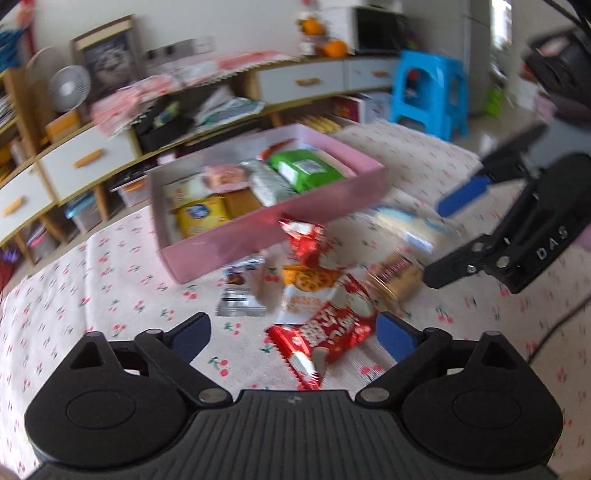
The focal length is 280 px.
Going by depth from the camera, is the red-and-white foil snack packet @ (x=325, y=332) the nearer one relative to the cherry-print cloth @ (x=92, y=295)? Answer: yes
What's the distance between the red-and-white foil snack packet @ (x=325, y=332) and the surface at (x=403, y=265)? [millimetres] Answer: Best guess: 94 millimetres.
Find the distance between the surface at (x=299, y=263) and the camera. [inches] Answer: About 9.8 inches from the camera.
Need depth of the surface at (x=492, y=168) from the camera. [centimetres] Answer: Around 16.7 centimetres.
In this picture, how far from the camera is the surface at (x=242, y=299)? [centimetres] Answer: That's 20.7 centimetres.
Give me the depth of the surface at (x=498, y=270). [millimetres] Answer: Maybe 109 millimetres.
